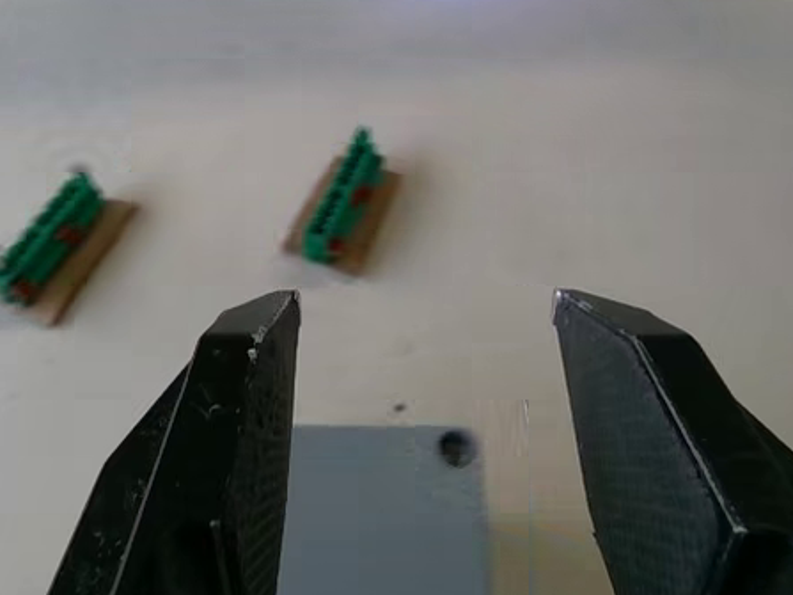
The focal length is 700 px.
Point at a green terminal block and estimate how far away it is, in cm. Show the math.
Position in the image: (25, 267)
Edge pixels: (2, 297), (92, 185)
Size in the image = √((92 − 2)² + (297 − 185)²) = 144 px
True size ≈ 4.7 cm
Distance = focal length × true size ÷ size in the image = 700 × 4.7 ÷ 144 = 22.8 cm
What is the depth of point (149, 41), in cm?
29.8
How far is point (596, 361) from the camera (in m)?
0.084
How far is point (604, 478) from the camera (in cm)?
8.2
